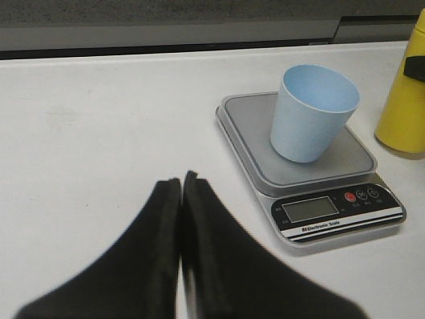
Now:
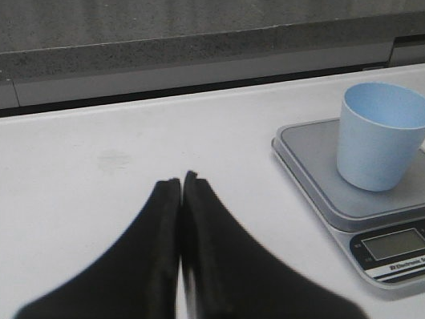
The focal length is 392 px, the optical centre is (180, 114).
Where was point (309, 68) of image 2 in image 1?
[261, 39]
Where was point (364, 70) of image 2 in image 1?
[310, 44]
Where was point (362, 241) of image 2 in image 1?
[282, 206]
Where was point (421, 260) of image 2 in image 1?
[328, 224]
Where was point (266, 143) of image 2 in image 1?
[211, 111]
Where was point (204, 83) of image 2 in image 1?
[158, 45]
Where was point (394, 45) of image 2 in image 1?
[340, 23]
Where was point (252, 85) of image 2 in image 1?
[205, 50]
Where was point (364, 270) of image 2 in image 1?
[280, 231]
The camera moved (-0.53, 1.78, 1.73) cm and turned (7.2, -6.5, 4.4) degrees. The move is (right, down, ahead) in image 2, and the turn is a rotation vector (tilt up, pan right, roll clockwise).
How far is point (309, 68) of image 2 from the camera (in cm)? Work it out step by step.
Same point in image 1: (261, 39)
Lens distortion: small
Corrected for the turn = (261, 39) rotated by (-7.2, 6.5, -4.4) degrees = (303, 80)
Shift in y = 80 - 68 = 12 px
Pixels from centre = 80 - 114 = -34 px
Depth = (focal length * move down - pixels from centre * move ahead) / shift = (392 * 1.78 - (-34) * 1.73) / 12 = (697.76 - (-58.82)) / 12 = 756.58 / 12 = 63.0 cm
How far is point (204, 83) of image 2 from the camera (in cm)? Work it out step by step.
Same point in image 1: (158, 45)
Lens distortion: small
Corrected for the turn = (158, 45) rotated by (-7.2, 6.5, -4.4) degrees = (199, 95)
Shift in y = 95 - 83 = 12 px
Pixels from centre = 95 - 114 = -19 px
Depth = (focal length * move down - pixels from centre * move ahead) / shift = (392 * 1.78 - (-19) * 1.73) / 12 = (697.76 - (-32.87)) / 12 = 730.63 / 12 = 60.9 cm
